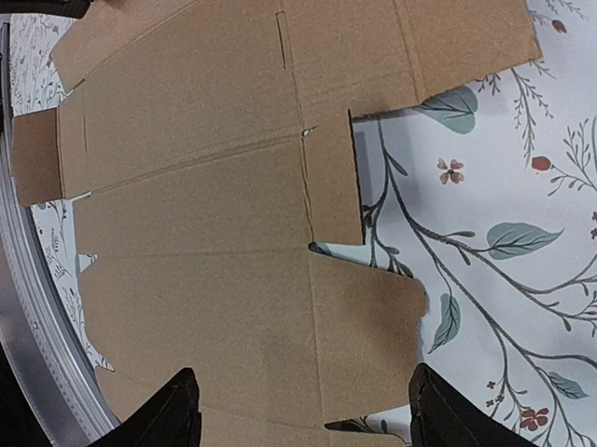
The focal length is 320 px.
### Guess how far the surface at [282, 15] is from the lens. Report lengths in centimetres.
13.2 centimetres

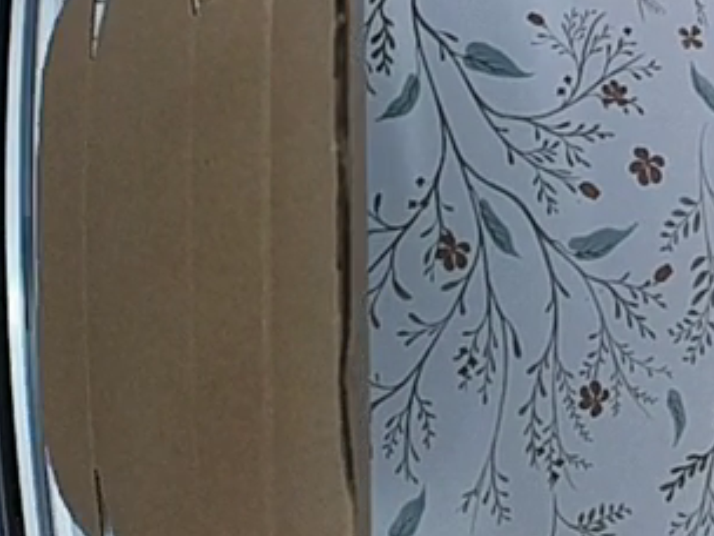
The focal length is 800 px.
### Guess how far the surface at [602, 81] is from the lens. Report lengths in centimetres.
34.6 centimetres

